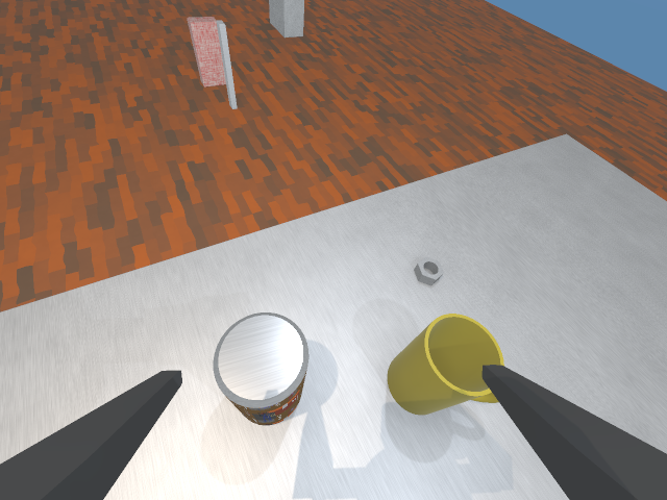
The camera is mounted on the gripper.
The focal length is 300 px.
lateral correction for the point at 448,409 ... 12.5 cm right
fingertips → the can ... 11.3 cm
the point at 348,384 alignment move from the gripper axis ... 1.8 cm right, 13.6 cm down
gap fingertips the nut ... 33.7 cm
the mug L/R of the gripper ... Right
